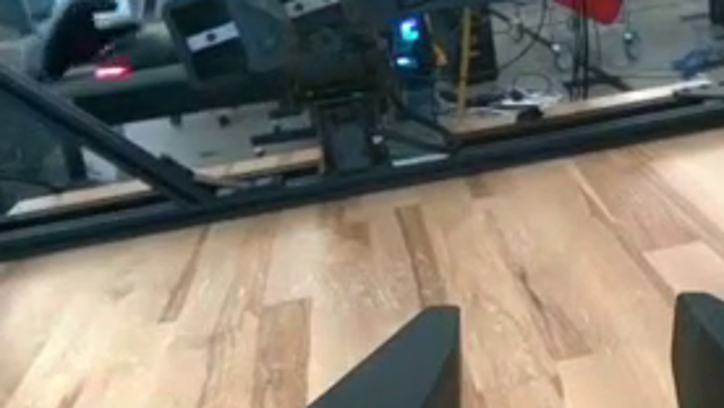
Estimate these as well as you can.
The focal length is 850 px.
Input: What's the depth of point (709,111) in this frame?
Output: Approximately 76.3 cm.
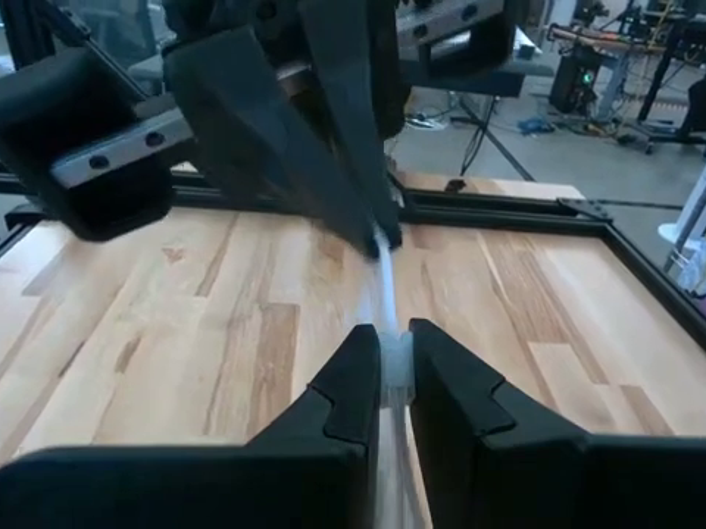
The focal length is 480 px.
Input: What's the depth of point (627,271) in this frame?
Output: Approximately 60.0 cm.
